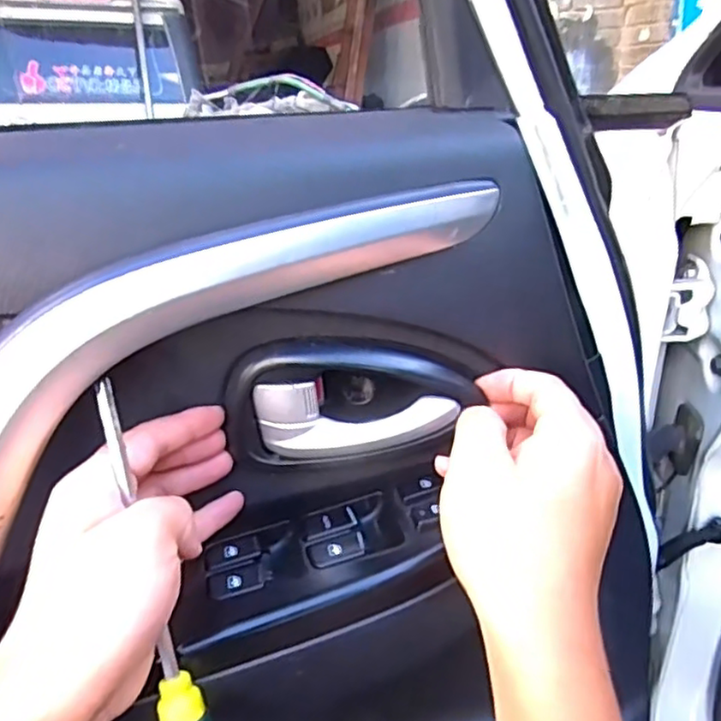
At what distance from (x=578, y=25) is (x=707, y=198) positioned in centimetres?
203.8

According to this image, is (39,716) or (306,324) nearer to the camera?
(39,716)

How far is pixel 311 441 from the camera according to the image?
360 millimetres

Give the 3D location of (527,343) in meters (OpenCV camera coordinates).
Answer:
(0.088, -0.009, 0.347)

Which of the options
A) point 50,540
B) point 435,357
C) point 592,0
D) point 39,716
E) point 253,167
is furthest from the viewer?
point 592,0

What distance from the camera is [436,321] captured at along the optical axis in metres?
0.340

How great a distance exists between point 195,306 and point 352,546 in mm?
152

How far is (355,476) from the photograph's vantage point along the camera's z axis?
395 millimetres

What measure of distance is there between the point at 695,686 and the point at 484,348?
0.549 meters

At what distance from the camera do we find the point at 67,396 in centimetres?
28.7

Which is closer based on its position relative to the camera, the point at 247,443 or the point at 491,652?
the point at 491,652

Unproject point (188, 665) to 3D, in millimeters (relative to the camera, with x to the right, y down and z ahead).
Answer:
(-82, 146, 314)

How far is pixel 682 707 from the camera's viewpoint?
681 mm

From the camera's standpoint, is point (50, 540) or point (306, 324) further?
point (306, 324)

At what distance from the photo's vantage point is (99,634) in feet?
0.832

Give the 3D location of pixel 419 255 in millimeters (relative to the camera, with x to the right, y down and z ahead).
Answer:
(28, -50, 315)

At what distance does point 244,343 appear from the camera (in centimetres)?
33.6

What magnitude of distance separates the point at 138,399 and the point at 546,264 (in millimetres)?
218

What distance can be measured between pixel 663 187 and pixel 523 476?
0.273m

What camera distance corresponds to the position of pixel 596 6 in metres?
2.217

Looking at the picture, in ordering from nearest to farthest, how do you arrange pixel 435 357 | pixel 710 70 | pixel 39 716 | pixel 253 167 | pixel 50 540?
pixel 39 716, pixel 50 540, pixel 253 167, pixel 435 357, pixel 710 70

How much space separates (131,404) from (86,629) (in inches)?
4.48

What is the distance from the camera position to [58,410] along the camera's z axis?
0.288 meters
